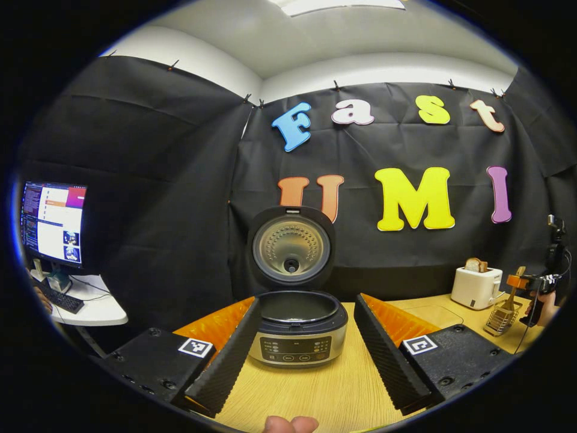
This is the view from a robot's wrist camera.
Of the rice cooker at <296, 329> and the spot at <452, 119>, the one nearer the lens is the rice cooker at <296, 329>.
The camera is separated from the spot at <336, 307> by 33.9 centimetres.
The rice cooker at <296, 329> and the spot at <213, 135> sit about 108.7 centimetres from each other.
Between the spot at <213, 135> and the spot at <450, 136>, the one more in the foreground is the spot at <450, 136>.
